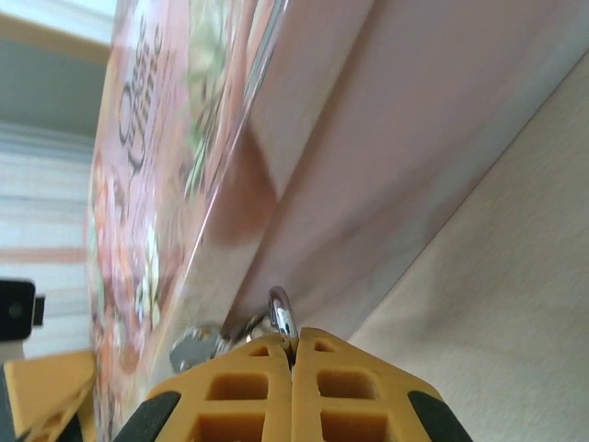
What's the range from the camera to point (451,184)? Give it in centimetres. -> 10.6 centimetres
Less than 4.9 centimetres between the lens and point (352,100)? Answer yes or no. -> no
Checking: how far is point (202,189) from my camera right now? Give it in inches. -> 2.9 inches
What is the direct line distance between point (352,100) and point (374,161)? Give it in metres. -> 0.019 metres
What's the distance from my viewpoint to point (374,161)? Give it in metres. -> 0.082 metres
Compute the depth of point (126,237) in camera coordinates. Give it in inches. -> 5.5 inches
